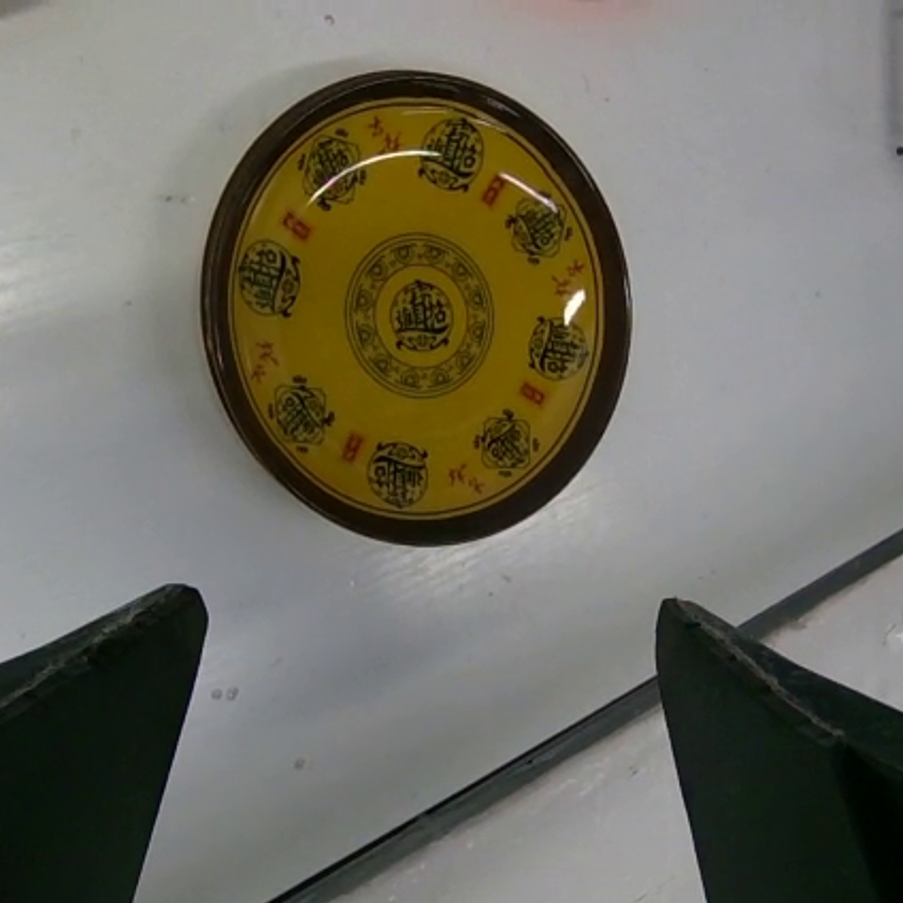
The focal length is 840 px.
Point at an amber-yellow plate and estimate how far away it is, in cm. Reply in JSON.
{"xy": [418, 277], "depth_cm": 28.0}
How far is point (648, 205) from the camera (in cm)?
32.9
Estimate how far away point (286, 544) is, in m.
0.28
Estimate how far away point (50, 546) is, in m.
0.25
